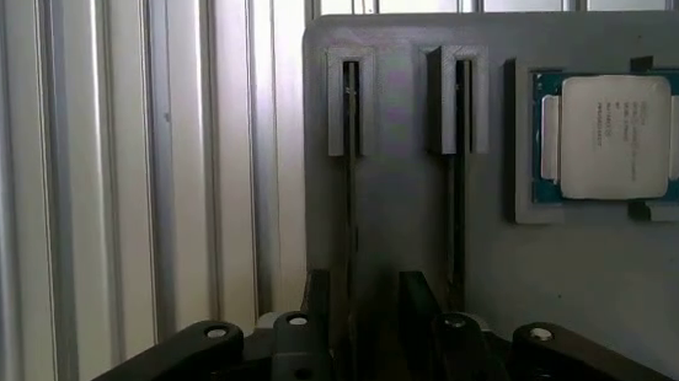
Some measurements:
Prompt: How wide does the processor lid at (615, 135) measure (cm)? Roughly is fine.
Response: 4 cm.

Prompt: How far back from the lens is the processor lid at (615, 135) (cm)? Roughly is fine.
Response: 16 cm.

